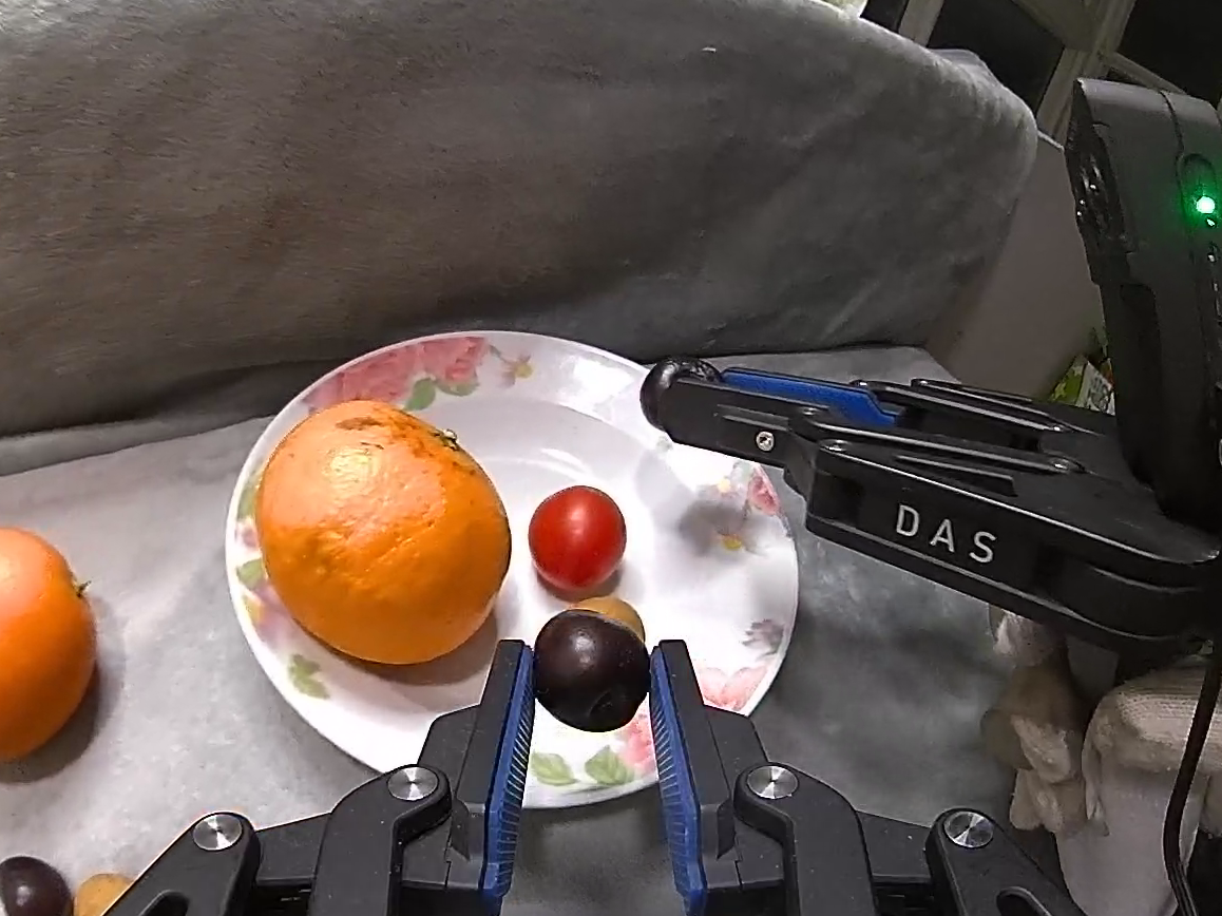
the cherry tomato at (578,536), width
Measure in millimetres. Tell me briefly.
About 30 mm.
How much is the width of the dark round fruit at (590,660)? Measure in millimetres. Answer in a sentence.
That'd be about 21 mm.
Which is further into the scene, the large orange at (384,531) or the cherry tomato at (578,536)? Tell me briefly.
The cherry tomato, by depth.
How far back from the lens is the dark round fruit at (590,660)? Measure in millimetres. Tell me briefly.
Estimated at 112 mm.
